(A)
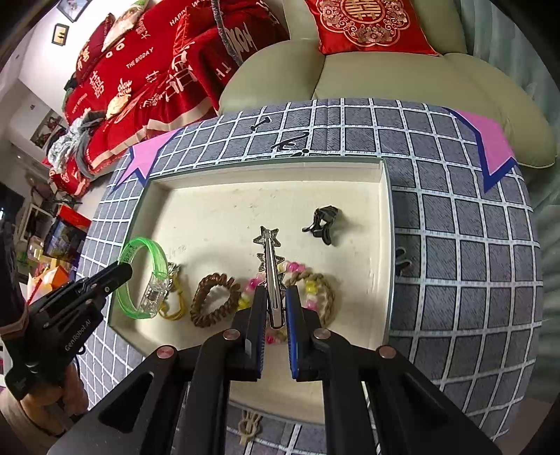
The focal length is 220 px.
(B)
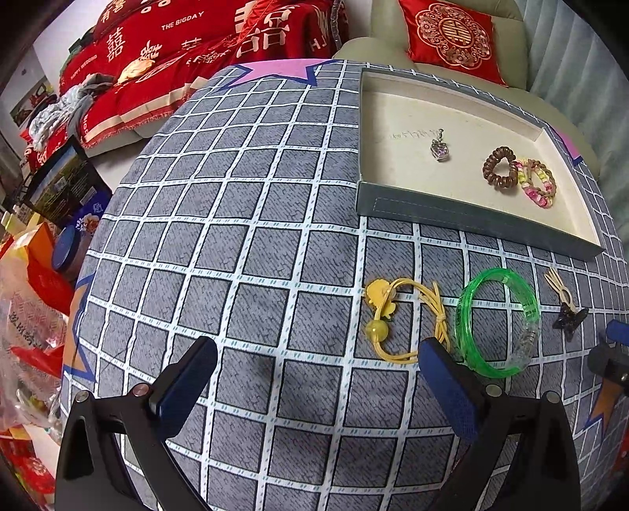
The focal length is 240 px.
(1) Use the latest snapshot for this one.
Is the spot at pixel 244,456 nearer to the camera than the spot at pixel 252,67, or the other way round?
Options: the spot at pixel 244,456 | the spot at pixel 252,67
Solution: the spot at pixel 244,456
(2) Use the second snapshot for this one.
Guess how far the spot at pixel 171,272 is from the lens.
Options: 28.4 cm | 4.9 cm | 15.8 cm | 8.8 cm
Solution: 15.8 cm
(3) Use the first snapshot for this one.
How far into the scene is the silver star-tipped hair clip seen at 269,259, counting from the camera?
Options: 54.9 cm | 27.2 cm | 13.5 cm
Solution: 13.5 cm
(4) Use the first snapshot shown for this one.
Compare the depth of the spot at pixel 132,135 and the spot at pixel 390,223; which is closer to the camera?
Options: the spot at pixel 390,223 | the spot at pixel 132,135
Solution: the spot at pixel 390,223
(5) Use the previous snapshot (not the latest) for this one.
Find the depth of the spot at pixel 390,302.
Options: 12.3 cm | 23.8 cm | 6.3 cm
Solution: 12.3 cm
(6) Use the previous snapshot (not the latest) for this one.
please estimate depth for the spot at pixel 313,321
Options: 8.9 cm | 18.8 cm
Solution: 8.9 cm
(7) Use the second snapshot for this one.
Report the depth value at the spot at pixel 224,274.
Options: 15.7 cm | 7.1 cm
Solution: 15.7 cm
